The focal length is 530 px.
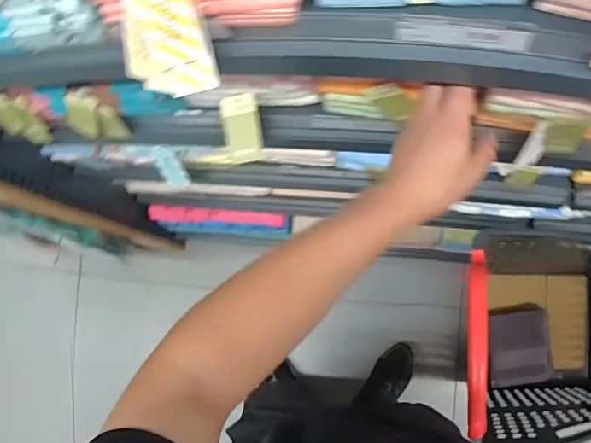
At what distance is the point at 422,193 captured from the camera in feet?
1.35

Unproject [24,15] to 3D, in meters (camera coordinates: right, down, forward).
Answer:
(-0.251, -0.181, 0.400)

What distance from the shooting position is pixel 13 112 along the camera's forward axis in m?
0.63

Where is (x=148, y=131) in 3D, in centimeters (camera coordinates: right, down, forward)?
(-19.7, -11.7, 66.7)

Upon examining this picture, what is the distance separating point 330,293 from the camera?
0.40 metres

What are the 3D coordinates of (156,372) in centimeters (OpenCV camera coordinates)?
(-9.4, 9.6, 32.6)

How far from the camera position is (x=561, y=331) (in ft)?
4.45

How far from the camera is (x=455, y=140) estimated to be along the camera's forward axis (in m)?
0.42

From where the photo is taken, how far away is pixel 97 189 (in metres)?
1.09

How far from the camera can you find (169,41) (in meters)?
0.37

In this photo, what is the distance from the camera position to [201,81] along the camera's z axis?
398mm

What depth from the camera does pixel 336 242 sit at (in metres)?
0.40
